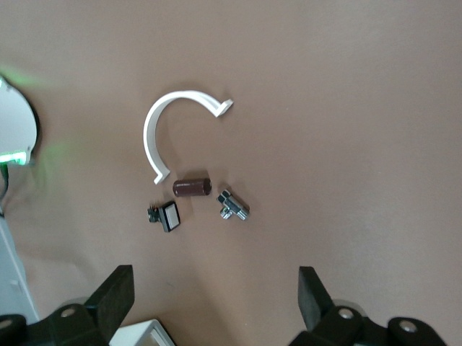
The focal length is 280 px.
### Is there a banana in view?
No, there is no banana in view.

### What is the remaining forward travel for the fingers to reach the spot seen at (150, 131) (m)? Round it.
0.33 m.

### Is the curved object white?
Yes, it's white.

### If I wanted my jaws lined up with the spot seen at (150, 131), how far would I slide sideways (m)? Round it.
0.13 m left.

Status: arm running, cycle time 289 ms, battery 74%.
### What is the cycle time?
289 ms.

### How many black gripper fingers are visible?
Two.

